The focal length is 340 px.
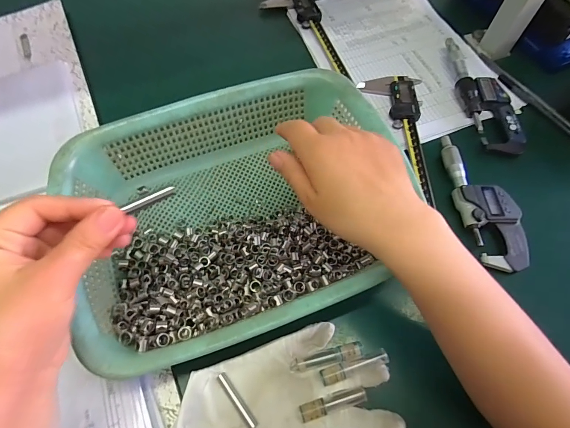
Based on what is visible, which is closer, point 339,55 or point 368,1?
point 339,55

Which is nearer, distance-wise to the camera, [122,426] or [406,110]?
[122,426]

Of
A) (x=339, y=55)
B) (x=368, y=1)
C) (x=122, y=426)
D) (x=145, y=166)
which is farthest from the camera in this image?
(x=368, y=1)

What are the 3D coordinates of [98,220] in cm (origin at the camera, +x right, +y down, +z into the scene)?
(-11.1, 0.4, 20.0)

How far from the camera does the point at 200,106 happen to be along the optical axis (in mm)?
328

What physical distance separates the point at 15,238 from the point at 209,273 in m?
0.16

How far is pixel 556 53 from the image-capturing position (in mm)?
424

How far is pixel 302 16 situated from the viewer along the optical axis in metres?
0.49

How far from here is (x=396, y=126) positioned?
0.41 m

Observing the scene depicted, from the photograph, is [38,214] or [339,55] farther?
[339,55]

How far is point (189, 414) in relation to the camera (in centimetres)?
27.8

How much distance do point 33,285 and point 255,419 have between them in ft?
0.66

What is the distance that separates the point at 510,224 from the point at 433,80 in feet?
0.70

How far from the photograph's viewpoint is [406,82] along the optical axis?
1.400 ft

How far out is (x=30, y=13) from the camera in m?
0.50

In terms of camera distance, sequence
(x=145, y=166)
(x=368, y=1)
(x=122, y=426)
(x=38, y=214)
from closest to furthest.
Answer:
(x=38, y=214) < (x=122, y=426) < (x=145, y=166) < (x=368, y=1)

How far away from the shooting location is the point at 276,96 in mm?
348

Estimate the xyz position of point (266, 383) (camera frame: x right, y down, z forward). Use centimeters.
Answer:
(-1.6, 14.6, 29.0)

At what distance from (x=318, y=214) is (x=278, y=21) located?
1.327 ft

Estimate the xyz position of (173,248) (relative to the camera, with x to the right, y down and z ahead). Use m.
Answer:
(-0.106, 0.033, 0.321)

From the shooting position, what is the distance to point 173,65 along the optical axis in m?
0.48

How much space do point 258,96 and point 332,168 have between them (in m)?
0.15

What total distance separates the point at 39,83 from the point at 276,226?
15.32 inches
